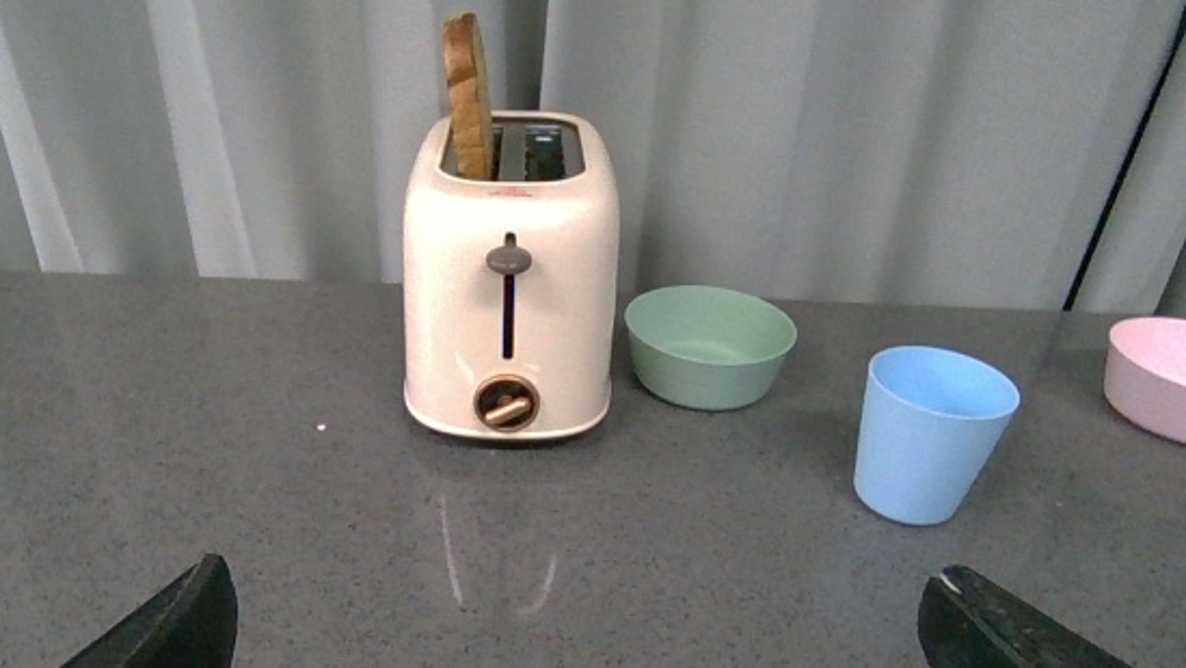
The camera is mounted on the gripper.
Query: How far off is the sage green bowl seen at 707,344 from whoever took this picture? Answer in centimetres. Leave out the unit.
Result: 67.0
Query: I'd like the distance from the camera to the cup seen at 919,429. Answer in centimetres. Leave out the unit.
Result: 45.9
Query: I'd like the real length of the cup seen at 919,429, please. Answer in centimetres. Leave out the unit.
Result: 10.4
